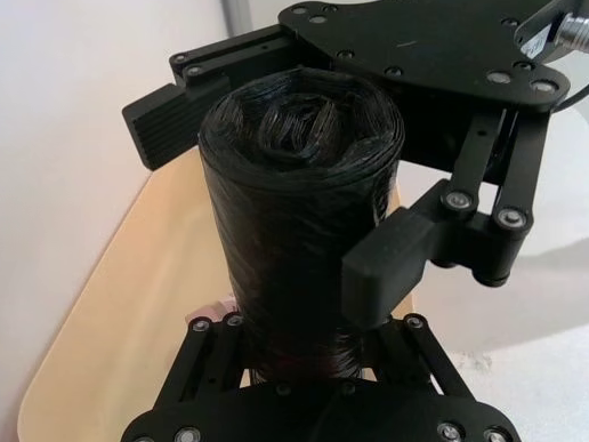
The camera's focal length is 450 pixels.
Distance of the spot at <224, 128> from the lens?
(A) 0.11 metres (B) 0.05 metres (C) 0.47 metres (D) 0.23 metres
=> A
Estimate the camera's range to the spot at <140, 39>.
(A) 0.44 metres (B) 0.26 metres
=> A
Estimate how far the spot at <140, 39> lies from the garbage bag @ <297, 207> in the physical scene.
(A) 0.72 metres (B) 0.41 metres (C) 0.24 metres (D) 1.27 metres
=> B
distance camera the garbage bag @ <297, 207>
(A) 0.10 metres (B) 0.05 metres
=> A
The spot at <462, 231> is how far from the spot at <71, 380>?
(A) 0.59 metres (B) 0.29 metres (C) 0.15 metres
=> B
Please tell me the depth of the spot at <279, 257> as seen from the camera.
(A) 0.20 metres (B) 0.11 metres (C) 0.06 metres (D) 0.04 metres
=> B
